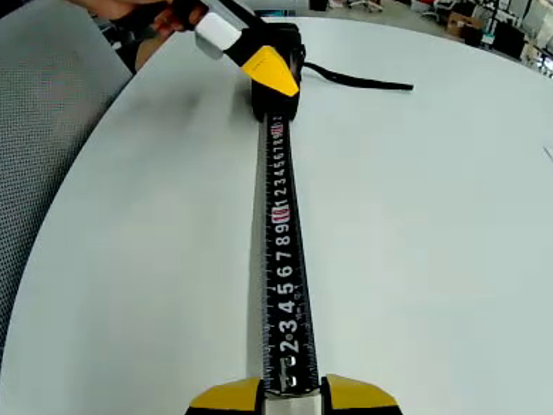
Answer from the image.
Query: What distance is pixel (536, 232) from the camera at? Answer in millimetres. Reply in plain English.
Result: Depth: 195 mm.
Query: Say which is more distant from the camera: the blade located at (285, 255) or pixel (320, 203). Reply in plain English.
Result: Pixel (320, 203) is the more distant one.
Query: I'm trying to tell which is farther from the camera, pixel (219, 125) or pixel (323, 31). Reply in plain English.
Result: Pixel (323, 31) is deeper.
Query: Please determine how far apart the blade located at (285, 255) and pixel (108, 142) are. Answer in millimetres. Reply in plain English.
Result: Roughly 229 mm in a straight line.
